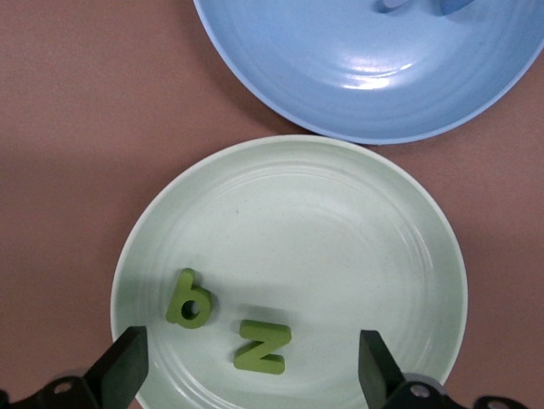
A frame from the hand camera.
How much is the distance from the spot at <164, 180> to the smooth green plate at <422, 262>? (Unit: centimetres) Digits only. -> 15.9
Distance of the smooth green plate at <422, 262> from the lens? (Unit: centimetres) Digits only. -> 21.2
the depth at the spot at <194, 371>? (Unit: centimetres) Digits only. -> 21.9
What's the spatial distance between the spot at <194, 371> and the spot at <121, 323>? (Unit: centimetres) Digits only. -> 5.8
